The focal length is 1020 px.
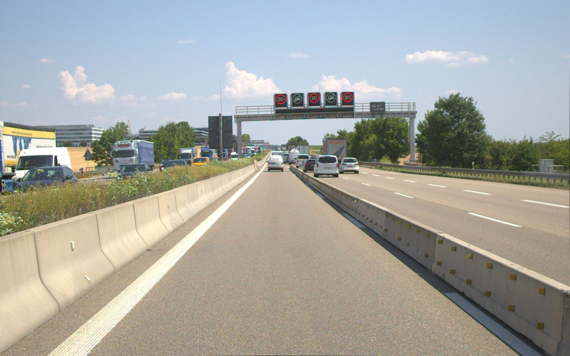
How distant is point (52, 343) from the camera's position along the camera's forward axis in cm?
846

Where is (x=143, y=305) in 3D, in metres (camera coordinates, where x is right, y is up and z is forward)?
(-1.46, -1.37, 10.64)

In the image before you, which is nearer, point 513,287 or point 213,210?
point 513,287

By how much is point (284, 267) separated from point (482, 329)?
5.52 meters

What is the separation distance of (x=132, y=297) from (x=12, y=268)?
259 cm

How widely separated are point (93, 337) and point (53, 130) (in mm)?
56799

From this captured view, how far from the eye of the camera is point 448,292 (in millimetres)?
11840

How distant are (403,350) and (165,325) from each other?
2.38 meters

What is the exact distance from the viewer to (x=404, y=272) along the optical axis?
1388cm

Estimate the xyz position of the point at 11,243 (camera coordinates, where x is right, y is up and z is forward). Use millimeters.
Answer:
(-2377, -601, 8914)

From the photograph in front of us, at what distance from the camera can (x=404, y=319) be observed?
393 inches

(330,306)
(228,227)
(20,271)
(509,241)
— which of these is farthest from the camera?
(228,227)

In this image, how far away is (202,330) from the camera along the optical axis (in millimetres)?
9201

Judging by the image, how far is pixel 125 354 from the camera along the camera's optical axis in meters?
8.02

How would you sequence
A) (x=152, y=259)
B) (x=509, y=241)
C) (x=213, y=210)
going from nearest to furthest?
(x=152, y=259) < (x=509, y=241) < (x=213, y=210)

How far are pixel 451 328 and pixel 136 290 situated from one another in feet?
13.6

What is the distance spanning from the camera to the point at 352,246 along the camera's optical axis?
18009 millimetres

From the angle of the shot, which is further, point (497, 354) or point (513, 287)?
point (513, 287)

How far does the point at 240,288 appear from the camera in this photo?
12.1 metres

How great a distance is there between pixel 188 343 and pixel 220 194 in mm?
27690

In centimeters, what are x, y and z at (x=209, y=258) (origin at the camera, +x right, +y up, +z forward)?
(-113, -129, 1572)

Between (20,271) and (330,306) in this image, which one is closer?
(20,271)

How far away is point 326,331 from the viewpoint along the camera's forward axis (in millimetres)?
9206
